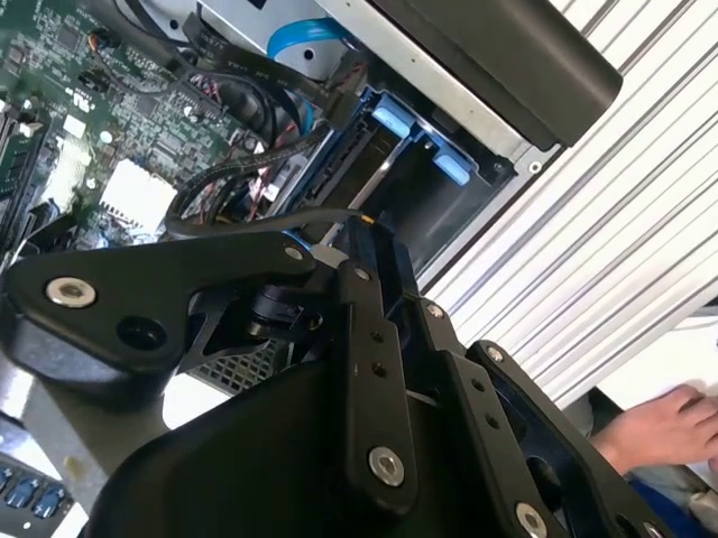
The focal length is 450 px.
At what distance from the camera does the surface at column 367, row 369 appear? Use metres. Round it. 0.08 m, roughly.
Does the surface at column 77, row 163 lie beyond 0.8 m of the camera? Nope.
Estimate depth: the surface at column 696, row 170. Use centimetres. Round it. 33 cm from the camera.
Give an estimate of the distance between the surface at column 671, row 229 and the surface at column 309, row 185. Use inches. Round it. Around 13 in, point to point.
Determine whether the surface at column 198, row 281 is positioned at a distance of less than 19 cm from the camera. Yep.
